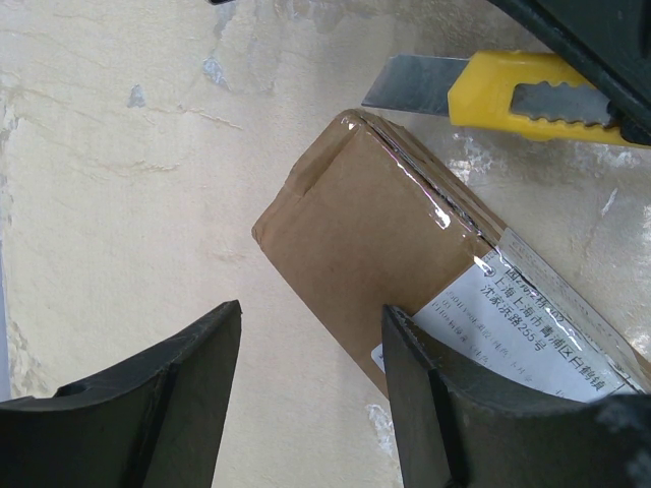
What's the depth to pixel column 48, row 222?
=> 0.34m
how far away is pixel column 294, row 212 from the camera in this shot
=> 0.16m
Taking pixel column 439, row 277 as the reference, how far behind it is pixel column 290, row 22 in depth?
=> 0.09m
